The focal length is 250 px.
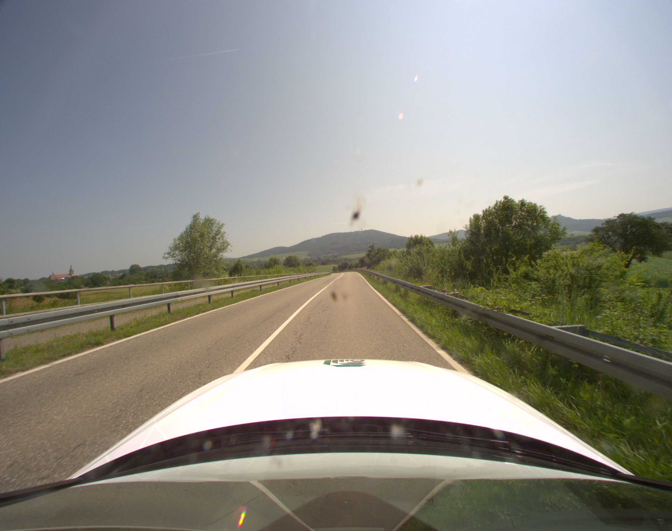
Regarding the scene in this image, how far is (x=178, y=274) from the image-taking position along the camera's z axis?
24.5 metres

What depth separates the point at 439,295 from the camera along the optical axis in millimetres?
6306

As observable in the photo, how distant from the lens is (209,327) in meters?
6.07

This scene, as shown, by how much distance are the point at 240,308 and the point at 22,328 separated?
16.4 ft

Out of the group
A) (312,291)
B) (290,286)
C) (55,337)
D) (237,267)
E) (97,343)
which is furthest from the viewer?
(237,267)

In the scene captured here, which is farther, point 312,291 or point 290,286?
point 290,286

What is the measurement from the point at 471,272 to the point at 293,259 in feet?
167

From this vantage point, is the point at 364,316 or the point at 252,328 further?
the point at 364,316

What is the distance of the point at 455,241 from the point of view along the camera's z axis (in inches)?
552

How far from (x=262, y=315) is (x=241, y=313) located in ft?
2.94

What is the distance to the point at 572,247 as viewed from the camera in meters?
8.98

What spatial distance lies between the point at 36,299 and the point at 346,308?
10415mm

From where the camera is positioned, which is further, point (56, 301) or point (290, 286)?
point (290, 286)

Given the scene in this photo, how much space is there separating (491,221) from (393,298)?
625cm

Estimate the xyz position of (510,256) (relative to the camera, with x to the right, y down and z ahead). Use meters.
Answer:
(7.77, -0.33, 11.51)

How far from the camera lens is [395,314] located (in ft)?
23.5

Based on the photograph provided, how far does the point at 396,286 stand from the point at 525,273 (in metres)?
5.35

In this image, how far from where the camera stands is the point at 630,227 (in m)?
54.5

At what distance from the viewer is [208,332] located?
5670 millimetres

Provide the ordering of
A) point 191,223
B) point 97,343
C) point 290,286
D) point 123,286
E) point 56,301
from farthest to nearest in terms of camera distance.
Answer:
1. point 191,223
2. point 290,286
3. point 123,286
4. point 56,301
5. point 97,343

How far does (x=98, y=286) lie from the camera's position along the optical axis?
32.1ft

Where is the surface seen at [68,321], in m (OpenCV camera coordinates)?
(-5.39, 1.13, 4.99)

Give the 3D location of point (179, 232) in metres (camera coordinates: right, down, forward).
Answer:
(-16.84, -3.28, 26.31)
